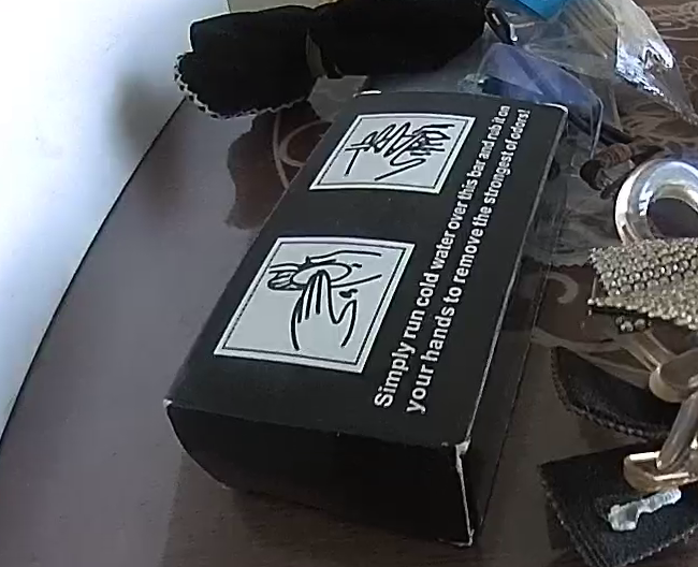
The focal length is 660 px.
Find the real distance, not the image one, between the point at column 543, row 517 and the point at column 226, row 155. The distance is about 18.2 centimeters.
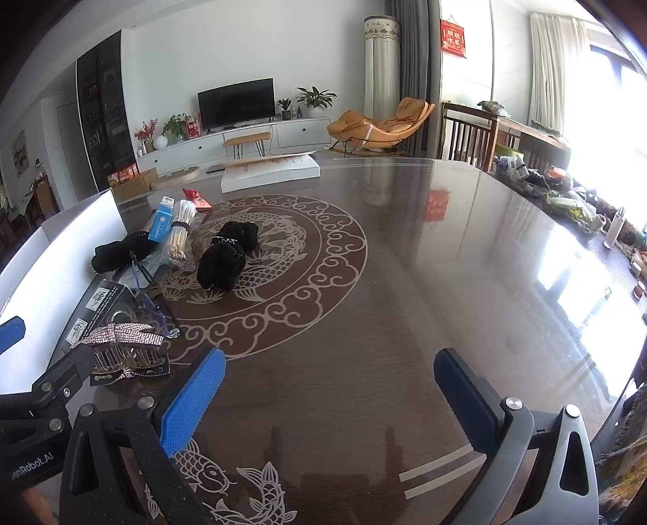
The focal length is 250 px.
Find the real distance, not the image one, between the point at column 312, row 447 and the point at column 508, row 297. The distance is about 24.4 centimeters.
